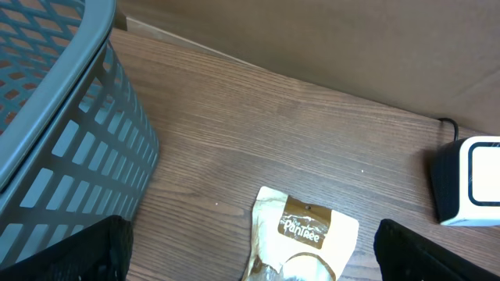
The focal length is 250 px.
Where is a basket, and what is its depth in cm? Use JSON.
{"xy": [79, 140], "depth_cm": 18.7}
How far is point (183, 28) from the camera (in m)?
0.515
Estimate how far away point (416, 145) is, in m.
0.432
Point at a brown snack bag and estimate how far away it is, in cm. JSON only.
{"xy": [305, 234], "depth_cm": 35.7}
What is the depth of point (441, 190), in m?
0.379
